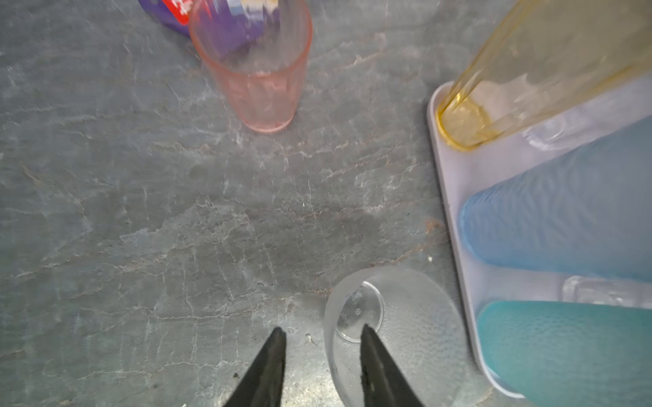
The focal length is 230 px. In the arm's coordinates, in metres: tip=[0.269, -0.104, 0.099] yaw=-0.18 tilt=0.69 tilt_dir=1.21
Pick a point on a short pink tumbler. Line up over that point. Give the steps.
Short pink tumbler: pixel (254, 61)
Going straight down, the gripper lands at: (304, 299)
Error right in the picture ≈ -0.051 m
Error up in the picture ≈ 0.206 m
Picture right, in the arm's axes = (cos(yaw), sin(yaw)) = (cos(-0.18), sin(-0.18)) = (0.984, -0.179)
Picture up, in the arm's axes = (-sin(yaw), cos(yaw)) = (0.179, 0.984)
Move = error right · picture right + error up · picture up = -0.051 · (0.984, -0.179) + 0.206 · (0.179, 0.984) = (-0.013, 0.212) m
New position = tip + move = (0.269, -0.104) + (-0.013, 0.212) = (0.256, 0.108) m
Distance to move = √((-0.013)² + 0.212²) = 0.212 m
Lined up already (within 0.02 m)? 0.212 ≥ 0.02, so no
